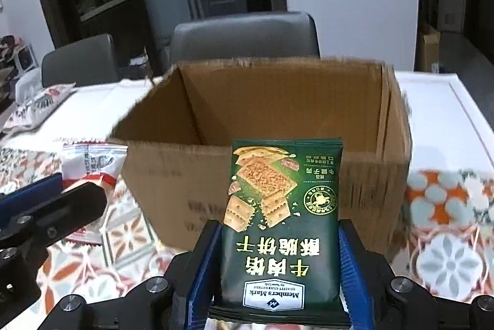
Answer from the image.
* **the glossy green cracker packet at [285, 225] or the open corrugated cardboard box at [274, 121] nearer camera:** the glossy green cracker packet
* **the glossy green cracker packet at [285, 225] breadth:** 42 mm
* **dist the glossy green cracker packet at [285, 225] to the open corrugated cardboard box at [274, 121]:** 245 mm
